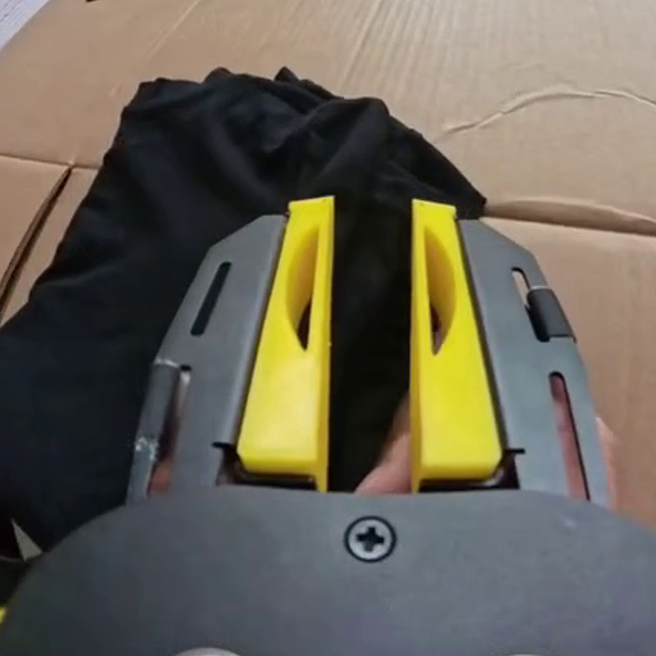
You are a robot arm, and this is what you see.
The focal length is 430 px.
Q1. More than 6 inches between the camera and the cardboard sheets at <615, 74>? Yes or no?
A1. yes

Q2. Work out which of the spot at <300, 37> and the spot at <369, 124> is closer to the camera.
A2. The spot at <369, 124> is closer to the camera.

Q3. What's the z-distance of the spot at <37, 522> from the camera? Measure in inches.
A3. That's 10.0 inches.

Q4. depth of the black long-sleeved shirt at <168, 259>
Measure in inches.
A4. Maybe 12.9 inches.

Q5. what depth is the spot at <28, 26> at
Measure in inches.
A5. It's roughly 29.8 inches from the lens.

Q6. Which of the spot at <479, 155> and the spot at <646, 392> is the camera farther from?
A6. The spot at <479, 155> is deeper.

